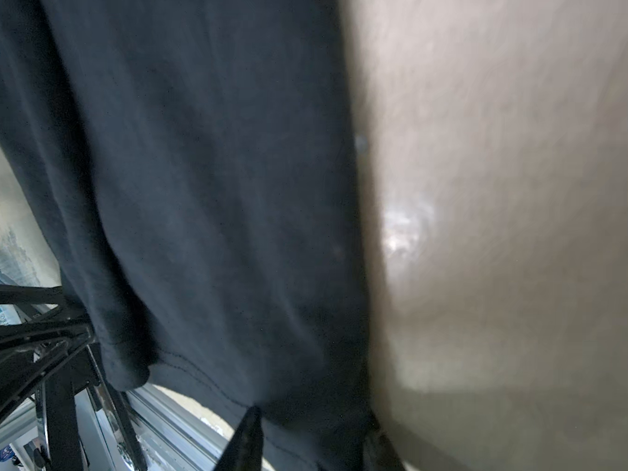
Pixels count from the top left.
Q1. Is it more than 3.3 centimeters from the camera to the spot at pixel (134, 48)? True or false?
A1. True.

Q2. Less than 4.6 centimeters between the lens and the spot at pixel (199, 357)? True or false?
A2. False.

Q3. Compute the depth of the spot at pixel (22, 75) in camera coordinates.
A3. Somewhere near 9.1 centimeters.

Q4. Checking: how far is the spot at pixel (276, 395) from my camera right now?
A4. Estimated at 9.1 centimeters.

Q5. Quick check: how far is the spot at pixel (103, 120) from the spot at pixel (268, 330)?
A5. 7.2 centimeters

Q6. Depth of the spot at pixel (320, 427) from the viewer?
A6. 8.6 centimeters from the camera.

